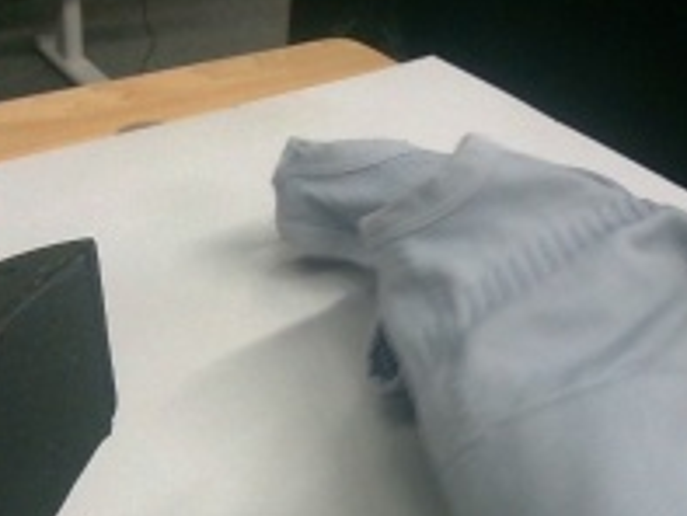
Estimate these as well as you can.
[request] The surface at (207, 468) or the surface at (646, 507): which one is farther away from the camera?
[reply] surface at (207, 468)
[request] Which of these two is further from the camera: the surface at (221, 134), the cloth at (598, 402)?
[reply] surface at (221, 134)
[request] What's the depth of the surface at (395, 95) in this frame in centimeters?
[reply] 54.7
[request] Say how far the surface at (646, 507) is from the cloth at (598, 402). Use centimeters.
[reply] 3.3
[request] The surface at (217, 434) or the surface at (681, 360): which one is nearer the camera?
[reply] surface at (681, 360)
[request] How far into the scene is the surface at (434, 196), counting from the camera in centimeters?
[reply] 27.6
